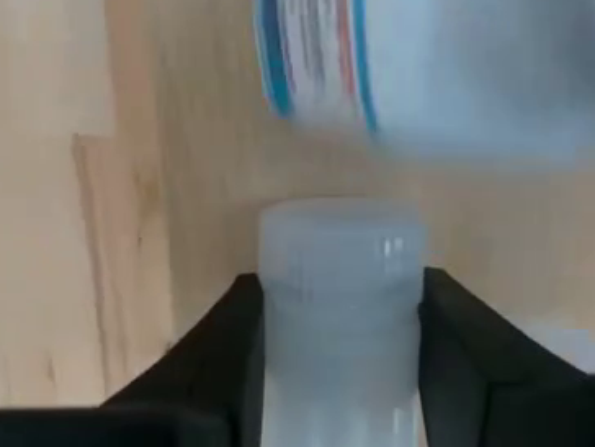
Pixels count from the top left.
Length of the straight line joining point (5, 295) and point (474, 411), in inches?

approx. 9.6 inches

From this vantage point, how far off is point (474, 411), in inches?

approx. 2.7 inches

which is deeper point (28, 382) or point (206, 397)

point (28, 382)

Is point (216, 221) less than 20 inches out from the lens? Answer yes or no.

yes

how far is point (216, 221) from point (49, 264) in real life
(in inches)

approx. 3.3 inches

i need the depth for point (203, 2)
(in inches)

approx. 9.5 inches

